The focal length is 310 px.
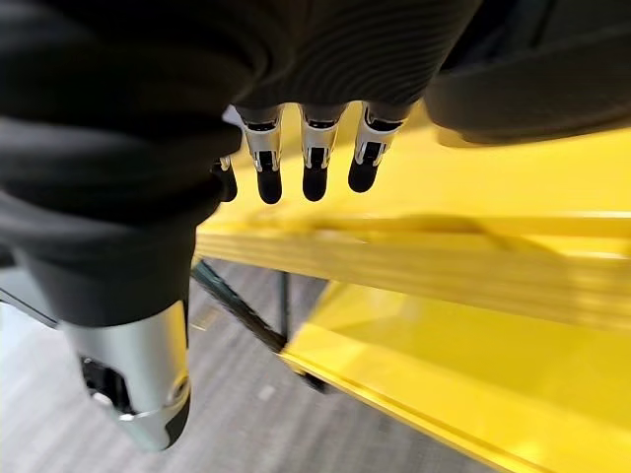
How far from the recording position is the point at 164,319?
73mm

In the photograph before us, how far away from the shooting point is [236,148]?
0.230 feet

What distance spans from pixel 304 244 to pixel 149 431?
148 millimetres

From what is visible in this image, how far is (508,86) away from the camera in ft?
0.515

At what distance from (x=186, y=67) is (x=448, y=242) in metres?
0.132

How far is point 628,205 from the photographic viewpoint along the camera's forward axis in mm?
112

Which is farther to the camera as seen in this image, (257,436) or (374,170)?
(257,436)

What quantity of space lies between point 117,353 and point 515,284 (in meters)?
0.151

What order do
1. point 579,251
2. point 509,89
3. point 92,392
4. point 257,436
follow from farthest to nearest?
point 257,436 > point 509,89 > point 579,251 > point 92,392

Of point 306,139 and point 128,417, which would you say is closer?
point 128,417

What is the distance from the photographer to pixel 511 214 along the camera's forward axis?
136 mm

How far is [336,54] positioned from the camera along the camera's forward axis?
0.253 ft

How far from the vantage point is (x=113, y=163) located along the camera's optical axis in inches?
1.69

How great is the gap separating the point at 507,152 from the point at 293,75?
15.2 cm

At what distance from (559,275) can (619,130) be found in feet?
0.279

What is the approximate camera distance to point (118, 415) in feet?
0.261

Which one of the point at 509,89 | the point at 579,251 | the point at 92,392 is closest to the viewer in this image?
the point at 92,392

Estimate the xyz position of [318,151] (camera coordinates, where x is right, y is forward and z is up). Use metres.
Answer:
(0.009, 0.154, 0.050)

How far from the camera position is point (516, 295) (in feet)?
0.465

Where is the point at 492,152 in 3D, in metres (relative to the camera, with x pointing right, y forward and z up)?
(0.111, 0.181, 0.058)

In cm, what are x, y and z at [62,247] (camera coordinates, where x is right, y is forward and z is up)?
(-3.7, 4.9, 0.1)

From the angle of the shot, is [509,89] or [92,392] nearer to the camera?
[92,392]
